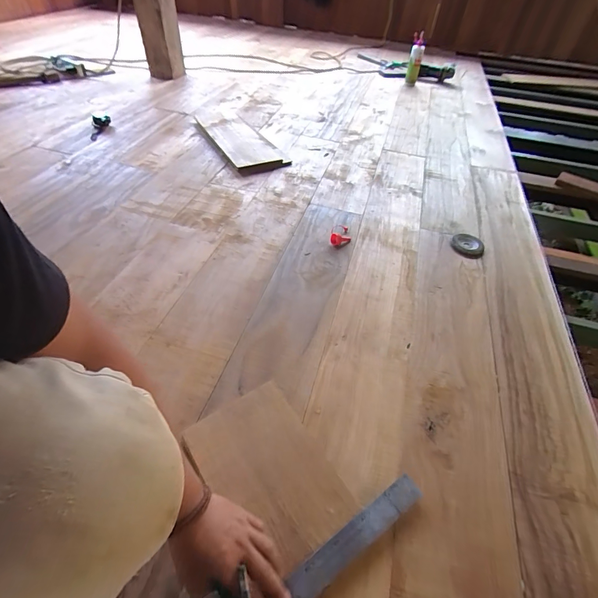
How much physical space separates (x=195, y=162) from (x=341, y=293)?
788mm

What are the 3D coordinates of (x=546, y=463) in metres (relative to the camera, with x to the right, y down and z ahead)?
(0.423, 0.281, 0.573)

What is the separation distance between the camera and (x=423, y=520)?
49.9 cm

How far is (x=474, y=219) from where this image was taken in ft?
3.622

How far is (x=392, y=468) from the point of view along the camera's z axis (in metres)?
0.547

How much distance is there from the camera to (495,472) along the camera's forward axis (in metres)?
0.549

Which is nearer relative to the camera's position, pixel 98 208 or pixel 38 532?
pixel 38 532

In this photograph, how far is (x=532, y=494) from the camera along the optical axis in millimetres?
535

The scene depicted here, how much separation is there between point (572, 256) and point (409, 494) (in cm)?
97.0

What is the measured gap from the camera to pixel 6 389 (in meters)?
0.216

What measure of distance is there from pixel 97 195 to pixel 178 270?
469 mm

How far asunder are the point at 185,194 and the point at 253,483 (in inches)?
35.05

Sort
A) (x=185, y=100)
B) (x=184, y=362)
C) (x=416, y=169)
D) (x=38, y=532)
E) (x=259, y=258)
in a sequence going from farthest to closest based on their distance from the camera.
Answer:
(x=185, y=100) → (x=416, y=169) → (x=259, y=258) → (x=184, y=362) → (x=38, y=532)

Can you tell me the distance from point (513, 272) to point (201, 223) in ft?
2.957

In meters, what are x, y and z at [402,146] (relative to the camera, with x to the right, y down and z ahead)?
(0.463, -0.686, 1.504)

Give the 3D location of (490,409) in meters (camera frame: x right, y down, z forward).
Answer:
(0.361, 0.208, 0.630)

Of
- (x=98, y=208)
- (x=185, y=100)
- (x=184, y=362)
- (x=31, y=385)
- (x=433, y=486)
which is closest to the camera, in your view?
(x=31, y=385)

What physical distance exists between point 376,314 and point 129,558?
66.0cm

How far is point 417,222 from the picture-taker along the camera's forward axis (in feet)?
3.511

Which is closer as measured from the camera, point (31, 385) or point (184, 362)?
point (31, 385)

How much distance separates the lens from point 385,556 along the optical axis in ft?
1.528

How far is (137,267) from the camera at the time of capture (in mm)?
826

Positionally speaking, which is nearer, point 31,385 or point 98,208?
point 31,385
